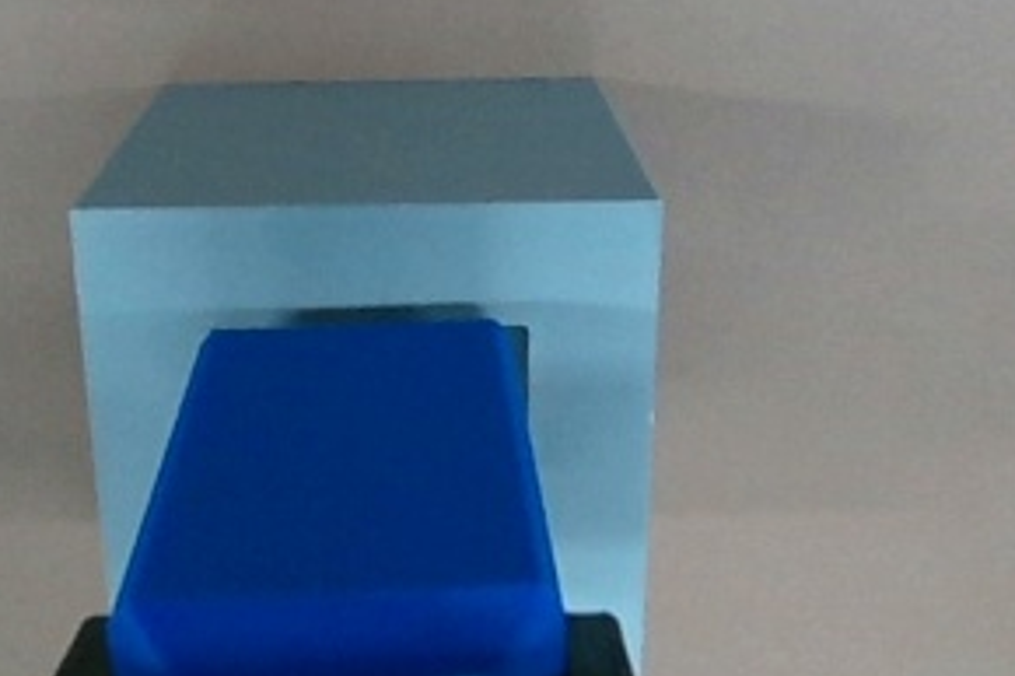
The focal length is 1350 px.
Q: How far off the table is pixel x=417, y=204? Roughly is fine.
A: roughly 8 cm
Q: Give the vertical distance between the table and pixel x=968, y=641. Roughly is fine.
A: roughly 0 cm
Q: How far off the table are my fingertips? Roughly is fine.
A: roughly 14 cm
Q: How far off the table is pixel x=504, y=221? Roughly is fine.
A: roughly 8 cm
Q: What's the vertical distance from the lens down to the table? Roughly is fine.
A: roughly 27 cm
